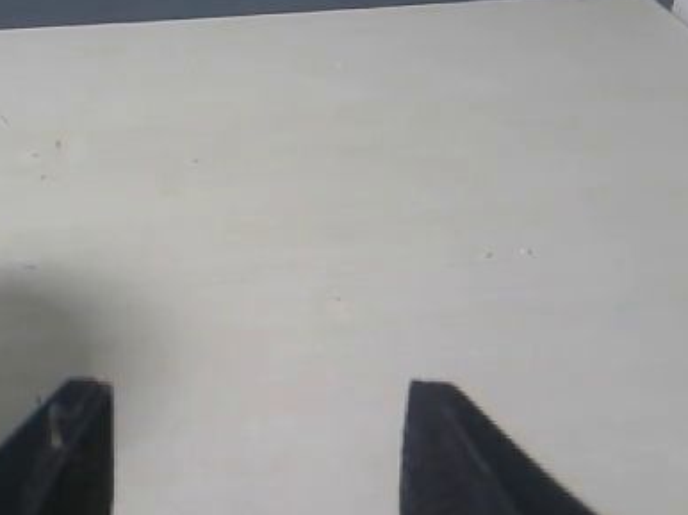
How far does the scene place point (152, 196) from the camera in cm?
46.6

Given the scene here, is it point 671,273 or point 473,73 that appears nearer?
point 671,273

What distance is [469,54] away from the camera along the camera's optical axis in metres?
0.612

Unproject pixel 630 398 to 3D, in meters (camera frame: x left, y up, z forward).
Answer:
(-0.112, -0.055, 0.365)

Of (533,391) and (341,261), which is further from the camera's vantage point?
(341,261)

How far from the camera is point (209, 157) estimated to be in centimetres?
49.8

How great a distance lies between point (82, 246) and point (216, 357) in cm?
10.6

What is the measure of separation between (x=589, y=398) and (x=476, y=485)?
11.21 inches

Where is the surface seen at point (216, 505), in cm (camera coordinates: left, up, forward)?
(4.5, -8.8, 31.5)

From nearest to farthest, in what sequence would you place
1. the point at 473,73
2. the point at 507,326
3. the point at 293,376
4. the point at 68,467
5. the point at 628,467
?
1. the point at 68,467
2. the point at 628,467
3. the point at 293,376
4. the point at 507,326
5. the point at 473,73

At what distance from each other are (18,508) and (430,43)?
1.895ft

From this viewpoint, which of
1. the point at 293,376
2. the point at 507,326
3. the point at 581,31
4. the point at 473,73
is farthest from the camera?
the point at 581,31

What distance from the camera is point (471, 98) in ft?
1.840

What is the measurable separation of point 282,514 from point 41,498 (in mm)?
239

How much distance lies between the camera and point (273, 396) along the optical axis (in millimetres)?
357

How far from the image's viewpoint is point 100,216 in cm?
45.0

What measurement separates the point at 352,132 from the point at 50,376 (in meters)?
0.241

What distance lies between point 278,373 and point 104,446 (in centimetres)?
25.7

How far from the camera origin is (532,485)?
3.68 inches

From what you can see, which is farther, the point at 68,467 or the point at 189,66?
the point at 189,66

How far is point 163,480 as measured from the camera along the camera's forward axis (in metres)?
0.322

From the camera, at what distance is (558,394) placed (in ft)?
1.195

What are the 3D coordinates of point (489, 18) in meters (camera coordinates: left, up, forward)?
(-0.108, 0.178, 0.659)
